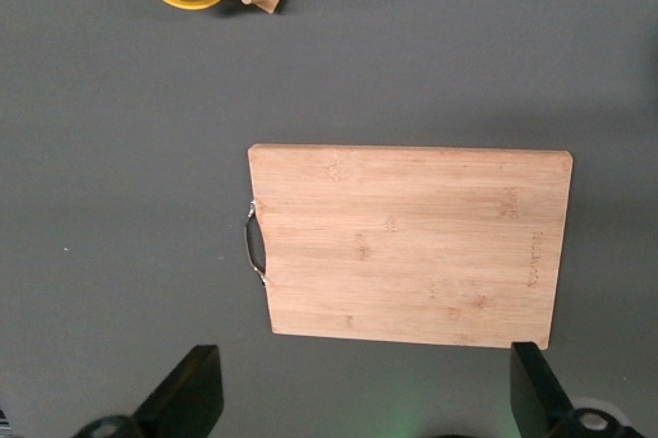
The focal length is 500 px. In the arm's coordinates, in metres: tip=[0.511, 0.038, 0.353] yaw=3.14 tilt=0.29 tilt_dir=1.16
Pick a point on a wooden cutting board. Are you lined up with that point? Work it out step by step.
Wooden cutting board: at (401, 245)
Spot straight below the gripper: (429, 124)
Error right in the image ≈ -0.030 m
Error up in the image ≈ -0.133 m
Image right, in the arm's axes = (cos(yaw), sin(yaw)) = (cos(3.14), sin(3.14)) = (-1.000, 0.002)
Image up, in the arm's axes = (-sin(yaw), cos(yaw)) = (-0.002, -1.000)
Move = error right · image right + error up · image up = -0.030 · (-1.000, 0.002) + (-0.133) · (-0.002, -1.000) = (0.030, 0.133) m
New position = tip + move = (0.511, 0.038) + (0.030, 0.133) = (0.541, 0.171) m
Length of the move = √(0.030² + 0.133²) = 0.136 m
Lined up (within 0.02 m)? 0.136 ≥ 0.02, so no
